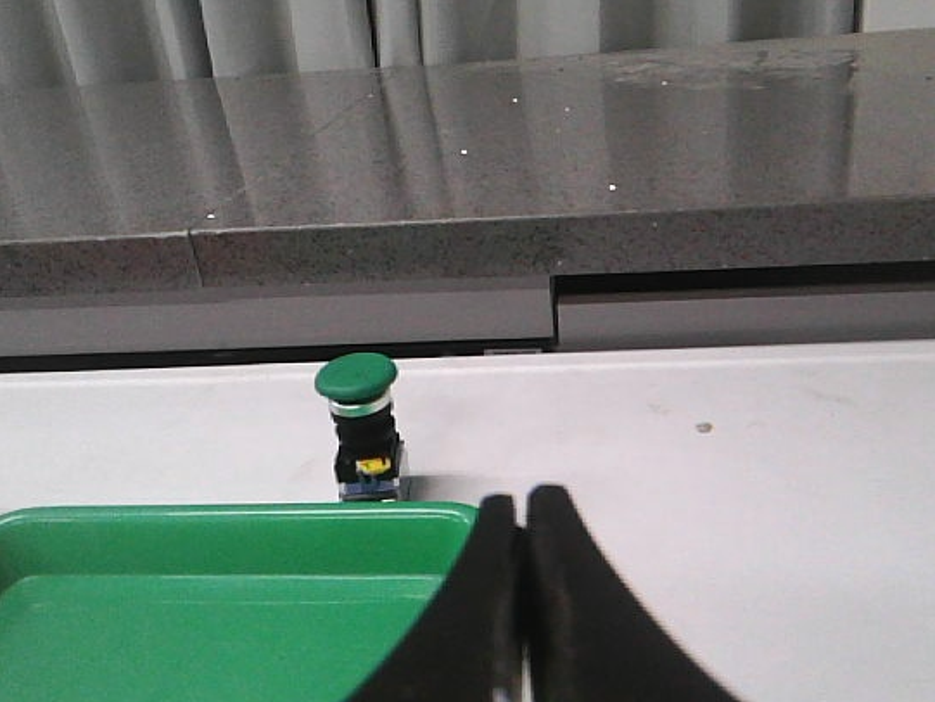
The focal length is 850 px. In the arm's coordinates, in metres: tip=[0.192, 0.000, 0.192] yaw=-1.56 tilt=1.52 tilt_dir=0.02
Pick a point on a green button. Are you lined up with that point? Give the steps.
Green button: at (360, 426)
Spot straight below the gripper: below the image
Gap right in the image ≈ -0.087 m
Gap up in the image ≈ 0.246 m
Image right, in the arm's axes = (cos(yaw), sin(yaw)) = (cos(-1.56), sin(-1.56)) = (0.011, -1.000)
Image up, in the arm's axes = (-sin(yaw), cos(yaw)) = (1.000, 0.011)
Move = gap right × image right + gap up × image up = -0.087 × (0.011, -1.000) + 0.246 × (1.000, 0.011) = (0.245, 0.090) m
Goal = tip + move = (0.192, 0.000) + (0.245, 0.090) = (0.437, 0.090) m
Length of the move = √(0.245² + 0.090²) = 0.261 m
Lined up (within 0.02 m)? 0.261 ≥ 0.02, so no
